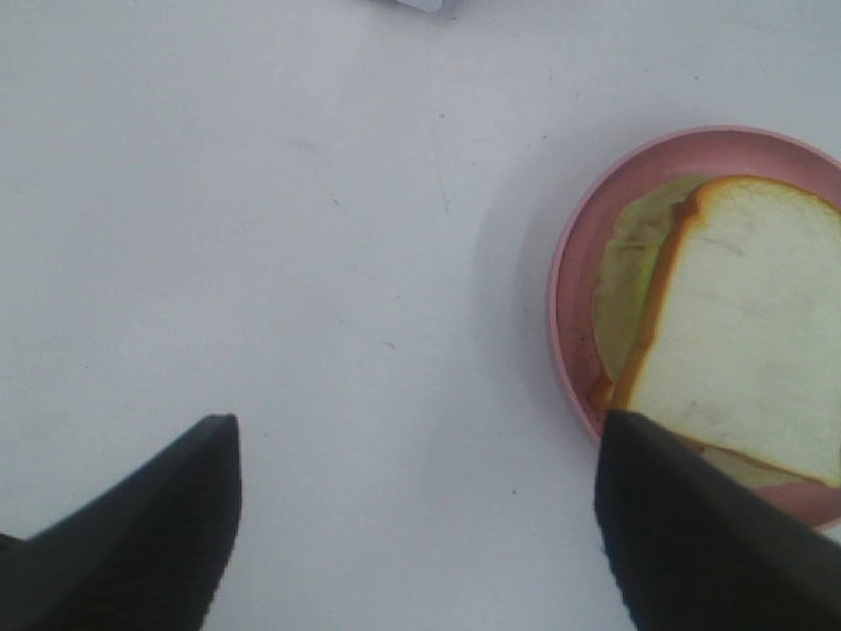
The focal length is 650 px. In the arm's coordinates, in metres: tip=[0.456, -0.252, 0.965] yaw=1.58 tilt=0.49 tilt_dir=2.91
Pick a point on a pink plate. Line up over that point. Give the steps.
Pink plate: pixel (572, 281)
Where the gripper would land: (354, 399)
Gap right in the image ≈ 0.113 m
Gap up in the image ≈ 0.062 m
Image right, in the arm's axes = (cos(yaw), sin(yaw)) = (cos(1.58), sin(1.58)) = (-0.009, 1.000)
Image up, in the arm's axes = (-sin(yaw), cos(yaw)) = (-1.000, -0.009)
Move = gap right × image right + gap up × image up = 0.113 × (-0.009, 1.000) + 0.062 × (-1.000, -0.009) = (-0.063, 0.112) m
New position = tip + move = (0.456, -0.252) + (-0.063, 0.112) = (0.393, -0.140) m
Length of the move = √((-0.063)² + 0.112²) = 0.129 m
Lined up to begin with (within 0.02 m)? 0.129 ≥ 0.02, so no
